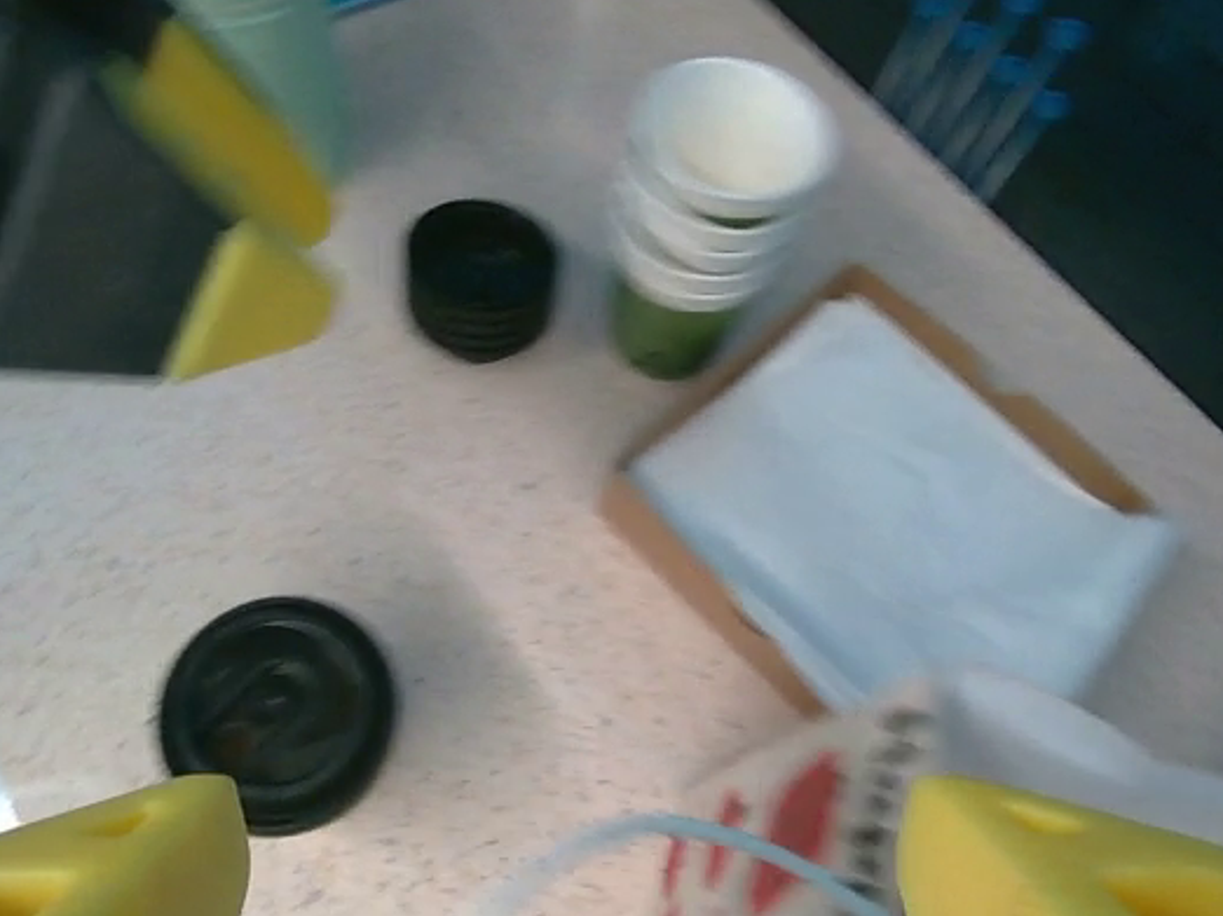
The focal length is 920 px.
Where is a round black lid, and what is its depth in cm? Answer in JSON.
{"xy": [277, 703], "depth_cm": 33.5}
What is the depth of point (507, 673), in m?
0.468
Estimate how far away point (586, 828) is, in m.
0.438
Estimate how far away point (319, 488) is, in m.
0.503
